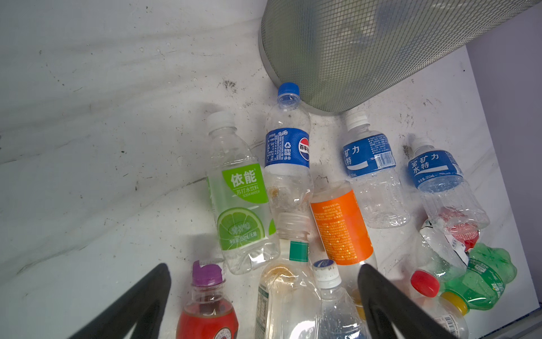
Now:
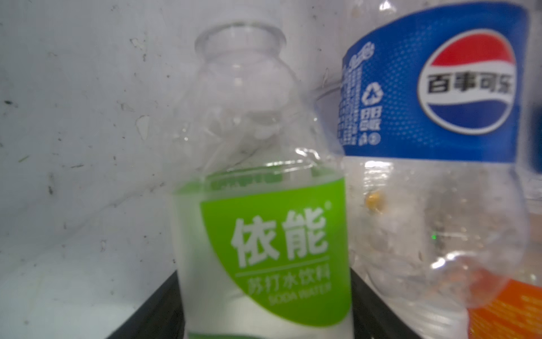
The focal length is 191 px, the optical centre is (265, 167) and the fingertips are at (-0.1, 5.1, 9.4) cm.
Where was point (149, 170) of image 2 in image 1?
[181, 178]
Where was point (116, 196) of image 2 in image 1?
[166, 190]
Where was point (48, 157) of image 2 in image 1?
[136, 174]
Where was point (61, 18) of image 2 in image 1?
[149, 120]
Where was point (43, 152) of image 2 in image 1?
[134, 172]
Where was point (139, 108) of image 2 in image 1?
[178, 153]
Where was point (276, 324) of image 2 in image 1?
[246, 202]
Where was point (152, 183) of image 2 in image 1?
[183, 184]
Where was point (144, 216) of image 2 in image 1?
[178, 199]
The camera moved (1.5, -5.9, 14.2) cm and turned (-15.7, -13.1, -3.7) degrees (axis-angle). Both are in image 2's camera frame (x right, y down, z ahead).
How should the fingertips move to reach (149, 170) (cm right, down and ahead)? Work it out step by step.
Same point in image 1: (181, 178)
Lens distortion: small
With the camera's turn undone = (181, 178) rotated by (15.7, 13.1, 3.7) degrees = (229, 122)
Shift in x = 229 - 149 = 80 px
Pixels from centre = 229 - 265 = -36 px
Depth = (focal length * move right - pixels from centre * move ahead) / shift = (191 * 1.5 - (-36) * 14.2) / 80 = (286.5 - (-511.2)) / 80 = 797.7 / 80 = 10.0 cm
Right of the camera = (x - centre x) * depth / focal length = (149 - 265) * 10.0 / 191 = -6.1 cm
Down from the camera = (y - centre y) * depth / focal length = (170 - 167) * 10.0 / 191 = 0.2 cm
From the fingertips = (right, down, depth) - fingertips = (-6.1, 0.2, 10.0) - (-0.1, 5.1, 9.4) = (-6.0, -4.9, 0.6) cm
Would closing now pinch that exact spot? no
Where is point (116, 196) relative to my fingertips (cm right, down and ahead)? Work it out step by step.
Same point in image 1: (166, 190)
Lens distortion: small
With the camera's turn undone = (166, 190) rotated by (15.7, 13.1, 3.7) degrees = (216, 133)
Shift in x = 216 - 116 = 100 px
Pixels from centre = 216 - 265 = -49 px
Depth = (focal length * move right - pixels from centre * move ahead) / shift = (191 * 1.5 - (-49) * 14.2) / 100 = (286.5 - (-695.8)) / 100 = 982.3 / 100 = 9.8 cm
Right of the camera = (x - centre x) * depth / focal length = (116 - 265) * 9.8 / 191 = -7.6 cm
Down from the camera = (y - centre y) * depth / focal length = (196 - 167) * 9.8 / 191 = 1.5 cm
From the fingertips = (right, down, depth) - fingertips = (-7.6, 1.5, 9.8) - (-0.1, 5.1, 9.4) = (-7.5, -3.6, 0.4) cm
Would closing now pinch that exact spot? no
